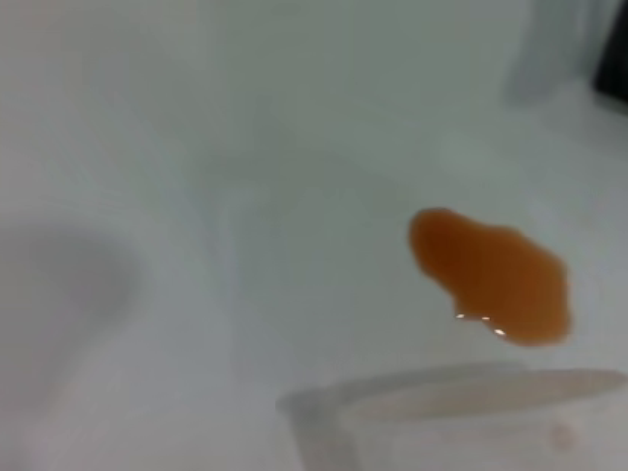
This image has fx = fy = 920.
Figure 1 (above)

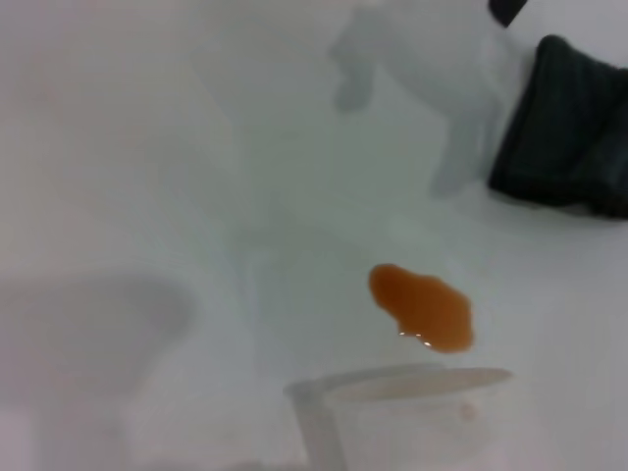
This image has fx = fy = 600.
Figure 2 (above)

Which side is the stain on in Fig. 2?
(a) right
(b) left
a
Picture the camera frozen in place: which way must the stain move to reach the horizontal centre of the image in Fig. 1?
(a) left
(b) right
a
